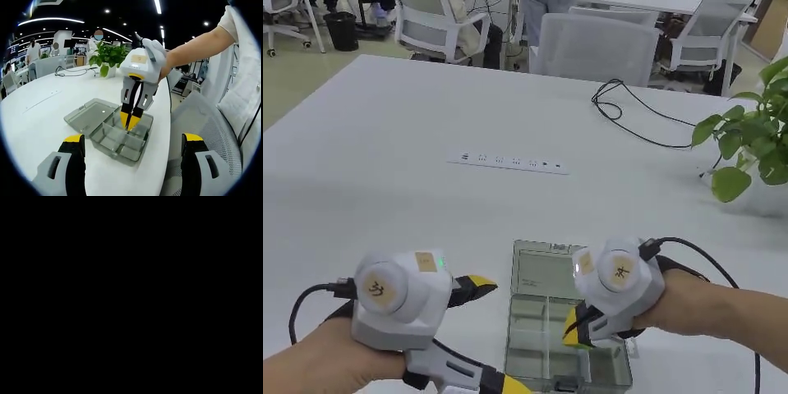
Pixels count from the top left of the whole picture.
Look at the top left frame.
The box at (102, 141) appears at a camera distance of 20.1 cm.
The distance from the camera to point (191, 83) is 235.1 cm.
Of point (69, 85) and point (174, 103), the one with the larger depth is point (174, 103).
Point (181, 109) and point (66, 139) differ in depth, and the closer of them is point (66, 139).
